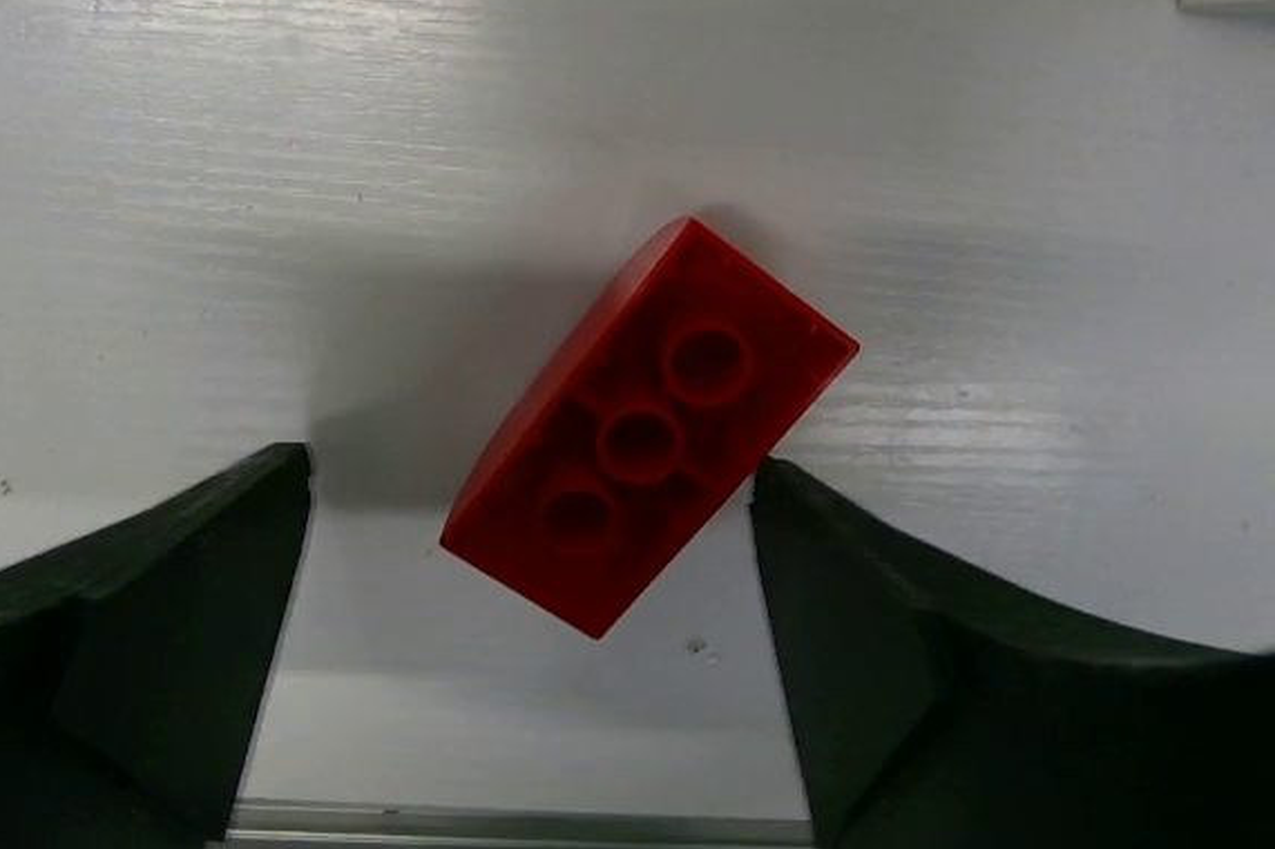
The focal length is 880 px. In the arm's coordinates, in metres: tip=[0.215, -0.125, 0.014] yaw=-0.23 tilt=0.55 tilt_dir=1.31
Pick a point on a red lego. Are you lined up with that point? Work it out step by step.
Red lego: pixel (697, 356)
Going straight down, the gripper lands at: (524, 472)
Error right in the picture ≈ 0.026 m
Error up in the picture ≈ 0.026 m
Picture right, in the arm's axes = (cos(yaw), sin(yaw)) = (cos(-0.23), sin(-0.23)) = (0.974, -0.228)
Picture up, in the arm's axes = (-sin(yaw), cos(yaw)) = (0.228, 0.974)
Move = error right · picture right + error up · picture up = 0.026 · (0.974, -0.228) + 0.026 · (0.228, 0.974) = (0.031, 0.019) m
Target = tip + move = (0.215, -0.125) + (0.031, 0.019) = (0.246, -0.106) m
Length of the move = √(0.031² + 0.019²) = 0.036 m
Lined up (within 0.02 m)? 0.036 ≥ 0.02, so no
